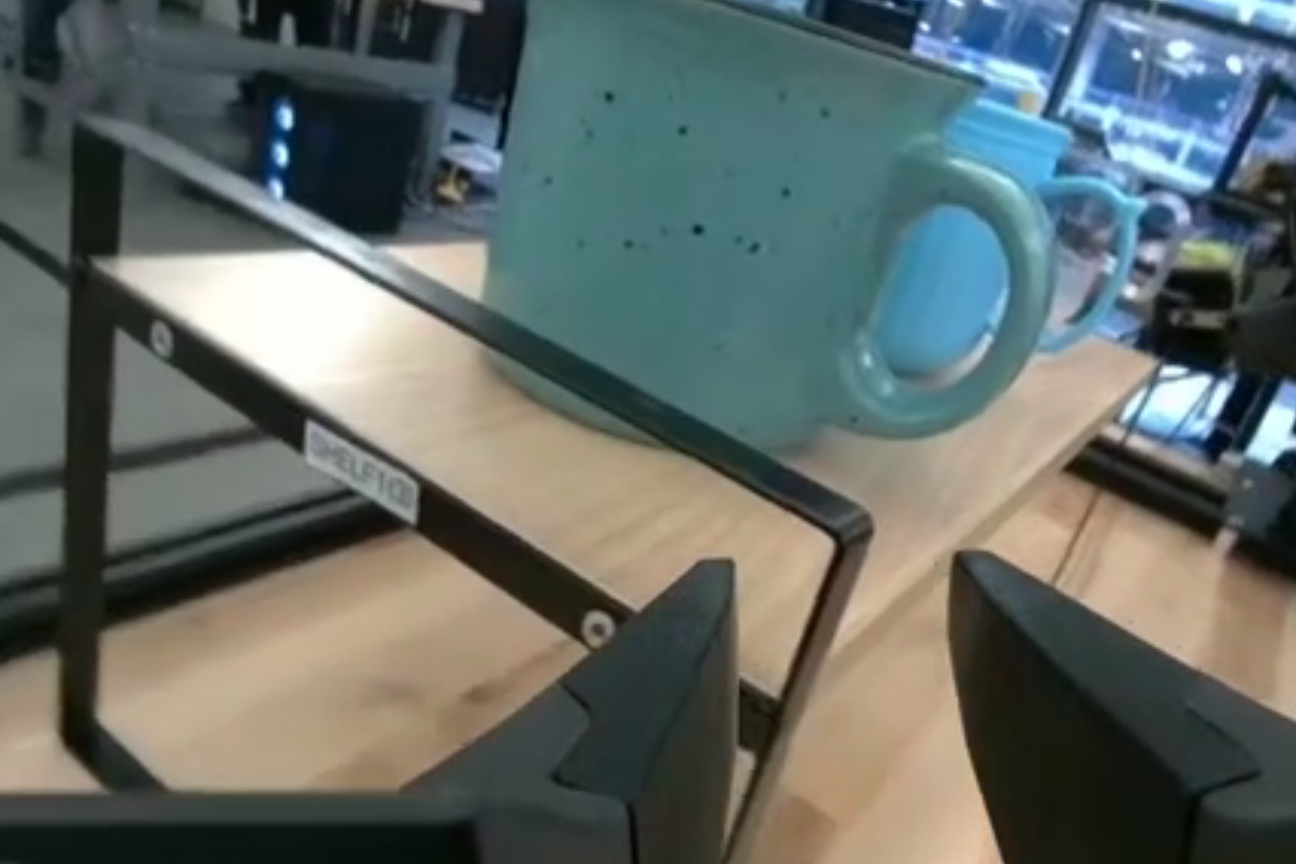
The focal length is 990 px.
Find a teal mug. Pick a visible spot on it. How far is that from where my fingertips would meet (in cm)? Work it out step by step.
Where the fingertips would meet: at (840, 600), depth ~ 11.0 cm
Teal mug: at (728, 162), depth ~ 19.7 cm
Forward = object depth - fingertip depth = 19.7 - 11.0 = 8.7 cm
Right of the fingertips ~ -1.4 cm
Down from the fingertips ~ -7.2 cm
Total distance = sqrt(forward**2 + right**2 + down**2) = sqrt(8.7**2 + (-1.4)**2 + (-7.2)**2) = 11.4 cm
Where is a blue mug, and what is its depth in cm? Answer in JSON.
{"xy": [953, 269], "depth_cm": 26.8}
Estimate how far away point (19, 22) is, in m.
3.19
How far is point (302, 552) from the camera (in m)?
0.39
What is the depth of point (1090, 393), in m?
0.39
